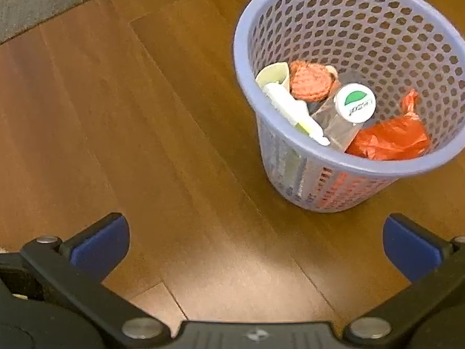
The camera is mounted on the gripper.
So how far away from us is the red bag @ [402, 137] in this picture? Roughly 37.6 cm
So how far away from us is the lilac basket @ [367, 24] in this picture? Roughly 43.5 cm
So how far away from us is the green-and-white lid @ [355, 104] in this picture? Roughly 33.6 cm
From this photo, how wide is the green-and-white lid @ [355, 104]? Roughly 3.7 cm
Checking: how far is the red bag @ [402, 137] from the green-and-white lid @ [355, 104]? Roughly 7.7 cm
